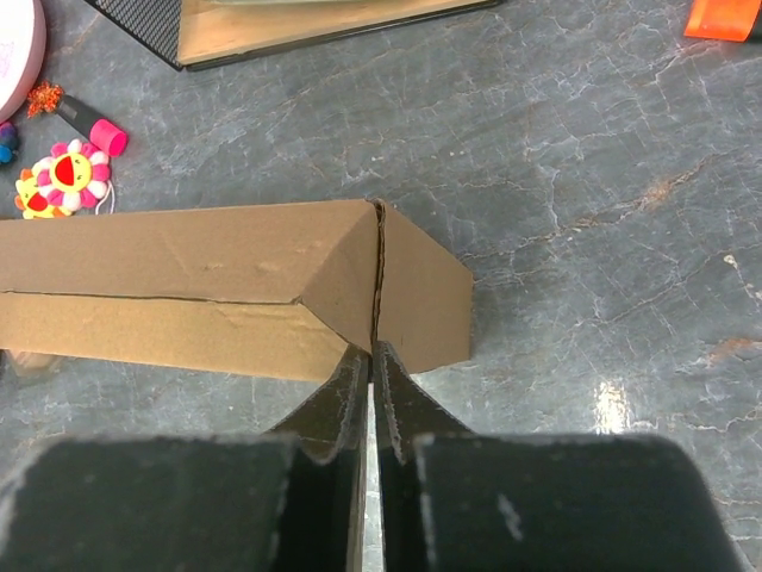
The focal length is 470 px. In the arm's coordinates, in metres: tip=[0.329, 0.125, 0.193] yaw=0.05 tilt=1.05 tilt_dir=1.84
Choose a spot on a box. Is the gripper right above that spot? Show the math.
Box: pixel (255, 291)
Where the gripper would land: (444, 352)
Offset right in the picture ≈ -0.021 m
Offset up in the picture ≈ 0.016 m
Picture right, in the arm's axes = (cos(yaw), sin(yaw)) = (cos(0.05), sin(0.05)) = (0.999, 0.050)
Picture up, in the arm's axes = (-sin(yaw), cos(yaw)) = (-0.050, 0.999)
Move = offset right × picture right + offset up × picture up = -0.021 × (0.999, 0.050) + 0.016 × (-0.050, 0.999) = (-0.022, 0.015) m
Target = tip + move = (0.329, 0.125) + (-0.022, 0.015) = (0.307, 0.140) m
Distance to move = √((-0.022)² + 0.015²) = 0.027 m
Lined up (within 0.02 m)? 0.027 ≥ 0.02, so no
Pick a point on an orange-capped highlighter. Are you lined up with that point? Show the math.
Orange-capped highlighter: pixel (731, 20)
Where the gripper would land: (444, 352)
Offset right in the picture ≈ 0.162 m
Offset up in the picture ≈ 0.189 m
Picture right, in the arm's axes = (cos(yaw), sin(yaw)) = (cos(0.05), sin(0.05)) = (0.999, 0.050)
Picture up, in the arm's axes = (-sin(yaw), cos(yaw)) = (-0.050, 0.999)
Move = offset right × picture right + offset up × picture up = 0.162 × (0.999, 0.050) + 0.189 × (-0.050, 0.999) = (0.152, 0.197) m
Target = tip + move = (0.329, 0.125) + (0.152, 0.197) = (0.481, 0.322) m
Distance to move = √(0.152² + 0.197²) = 0.249 m
Lined up (within 0.02 m)? 0.249 ≥ 0.02, so no
